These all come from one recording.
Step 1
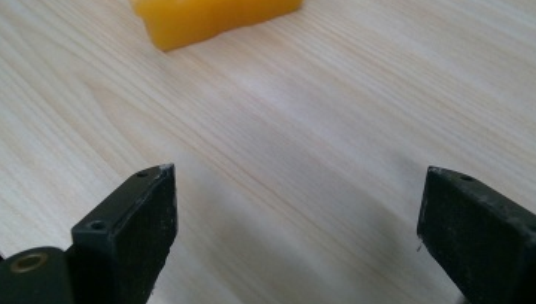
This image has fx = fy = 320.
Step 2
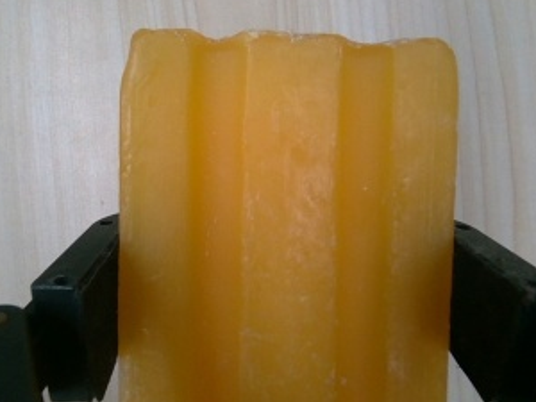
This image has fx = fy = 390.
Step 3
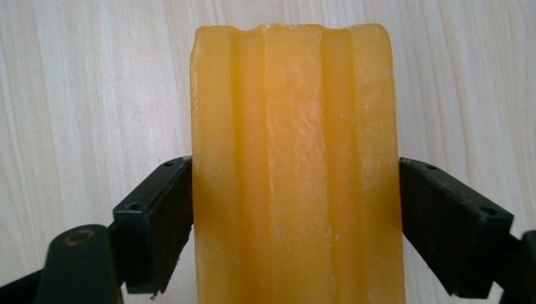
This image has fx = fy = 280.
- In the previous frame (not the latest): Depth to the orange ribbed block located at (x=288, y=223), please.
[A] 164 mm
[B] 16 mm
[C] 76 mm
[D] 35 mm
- [C] 76 mm
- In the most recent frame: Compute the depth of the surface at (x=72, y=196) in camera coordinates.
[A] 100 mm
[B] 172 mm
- [B] 172 mm
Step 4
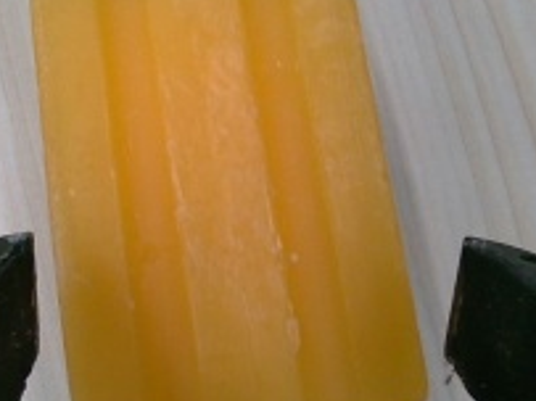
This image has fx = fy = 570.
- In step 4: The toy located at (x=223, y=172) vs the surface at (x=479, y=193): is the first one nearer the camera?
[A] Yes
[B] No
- [A] Yes
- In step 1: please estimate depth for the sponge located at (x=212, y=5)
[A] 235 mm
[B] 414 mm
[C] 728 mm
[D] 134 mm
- [D] 134 mm
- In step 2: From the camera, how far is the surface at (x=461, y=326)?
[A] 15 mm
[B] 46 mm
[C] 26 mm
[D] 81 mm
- [D] 81 mm
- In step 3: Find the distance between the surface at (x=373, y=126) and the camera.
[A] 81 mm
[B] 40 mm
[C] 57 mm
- [A] 81 mm
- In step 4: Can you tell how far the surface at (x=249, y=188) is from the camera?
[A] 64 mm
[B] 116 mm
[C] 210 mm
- [B] 116 mm
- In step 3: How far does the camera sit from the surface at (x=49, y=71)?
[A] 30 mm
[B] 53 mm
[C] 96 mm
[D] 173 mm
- [D] 173 mm
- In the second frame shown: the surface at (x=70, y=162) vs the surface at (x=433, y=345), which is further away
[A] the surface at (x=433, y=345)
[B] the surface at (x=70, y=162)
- [B] the surface at (x=70, y=162)
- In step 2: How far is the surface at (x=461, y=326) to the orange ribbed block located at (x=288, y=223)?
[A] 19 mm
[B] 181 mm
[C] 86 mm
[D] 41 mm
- [D] 41 mm
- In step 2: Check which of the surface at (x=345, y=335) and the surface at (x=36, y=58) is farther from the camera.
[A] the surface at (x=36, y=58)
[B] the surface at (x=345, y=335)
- [A] the surface at (x=36, y=58)
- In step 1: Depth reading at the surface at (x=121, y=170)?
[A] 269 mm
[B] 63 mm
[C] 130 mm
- [C] 130 mm
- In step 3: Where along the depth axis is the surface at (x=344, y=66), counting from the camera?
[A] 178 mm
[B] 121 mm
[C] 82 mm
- [C] 82 mm
